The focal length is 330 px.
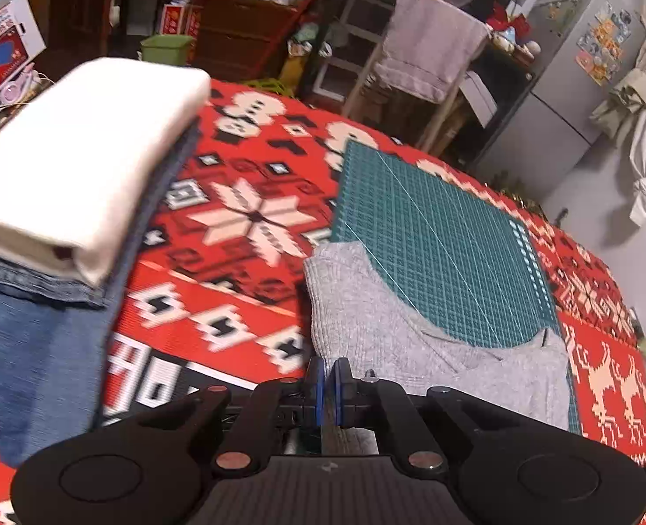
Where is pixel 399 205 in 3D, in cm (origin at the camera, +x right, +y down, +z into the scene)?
(7.9, -6.1, 33.2)

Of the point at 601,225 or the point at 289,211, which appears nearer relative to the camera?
the point at 289,211

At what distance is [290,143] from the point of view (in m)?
0.34

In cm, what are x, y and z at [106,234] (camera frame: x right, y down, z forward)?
(-11.3, -1.7, 14.3)

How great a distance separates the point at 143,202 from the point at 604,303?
661 millimetres

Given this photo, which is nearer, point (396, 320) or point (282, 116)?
point (396, 320)

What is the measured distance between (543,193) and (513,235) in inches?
60.48

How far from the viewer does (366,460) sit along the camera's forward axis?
0.189ft

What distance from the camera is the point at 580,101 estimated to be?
41.70 inches

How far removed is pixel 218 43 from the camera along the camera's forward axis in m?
1.33

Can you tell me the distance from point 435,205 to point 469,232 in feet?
0.17

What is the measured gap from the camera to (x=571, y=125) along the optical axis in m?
1.17

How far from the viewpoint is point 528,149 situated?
1.34 m

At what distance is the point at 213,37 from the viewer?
1306mm

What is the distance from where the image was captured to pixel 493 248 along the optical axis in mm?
354

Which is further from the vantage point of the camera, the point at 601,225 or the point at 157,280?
the point at 601,225

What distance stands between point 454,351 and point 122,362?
0.23m

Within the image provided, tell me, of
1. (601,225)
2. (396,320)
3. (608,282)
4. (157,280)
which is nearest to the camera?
(157,280)

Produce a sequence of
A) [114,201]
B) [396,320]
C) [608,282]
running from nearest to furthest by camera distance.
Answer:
[114,201] < [396,320] < [608,282]

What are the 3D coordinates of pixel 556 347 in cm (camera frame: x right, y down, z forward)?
(24.4, 8.4, 26.8)

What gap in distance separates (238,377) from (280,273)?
0.08 m

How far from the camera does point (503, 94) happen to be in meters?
1.28

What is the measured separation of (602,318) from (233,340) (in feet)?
1.77
